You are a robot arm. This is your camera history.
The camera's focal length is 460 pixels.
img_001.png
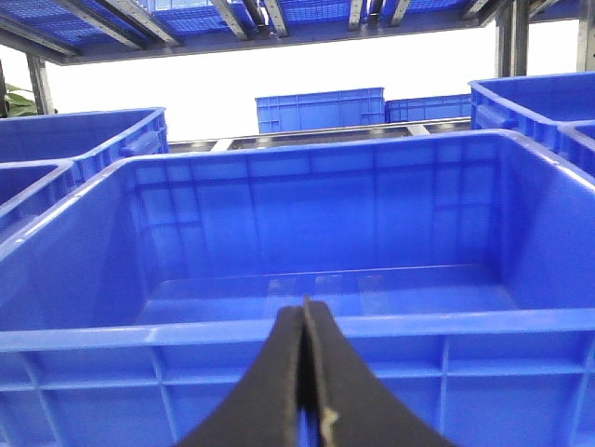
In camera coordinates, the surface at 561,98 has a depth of 78.8 centimeters.
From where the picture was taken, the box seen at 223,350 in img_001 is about 22.3 centimeters away.
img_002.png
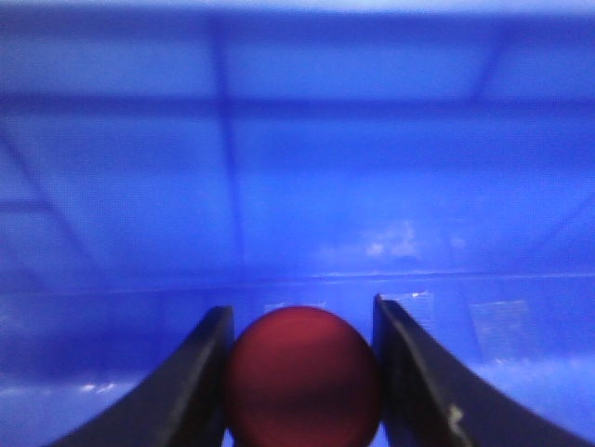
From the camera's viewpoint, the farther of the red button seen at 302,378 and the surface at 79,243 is the surface at 79,243.
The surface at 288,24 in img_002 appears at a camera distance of 11.1 centimeters.
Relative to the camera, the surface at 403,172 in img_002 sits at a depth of 16.4 centimeters.
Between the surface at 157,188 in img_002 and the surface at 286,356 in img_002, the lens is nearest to the surface at 286,356 in img_002.
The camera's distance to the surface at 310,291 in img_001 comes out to 52.3 centimeters.
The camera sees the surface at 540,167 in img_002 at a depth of 16.8 centimeters.
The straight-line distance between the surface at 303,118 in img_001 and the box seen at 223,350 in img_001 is 138.5 centimeters.
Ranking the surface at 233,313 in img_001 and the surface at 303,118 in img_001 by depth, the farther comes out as the surface at 303,118 in img_001.
